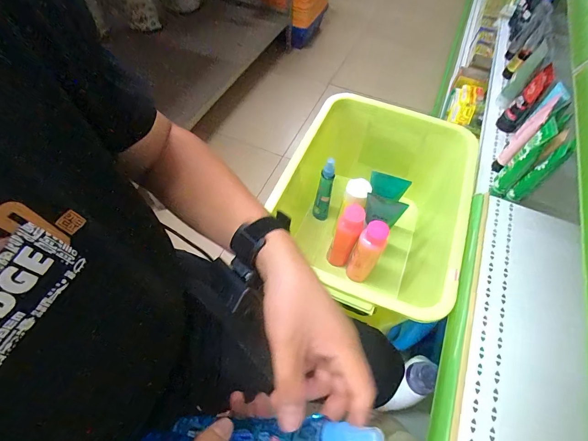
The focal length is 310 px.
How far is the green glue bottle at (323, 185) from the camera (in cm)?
83.8
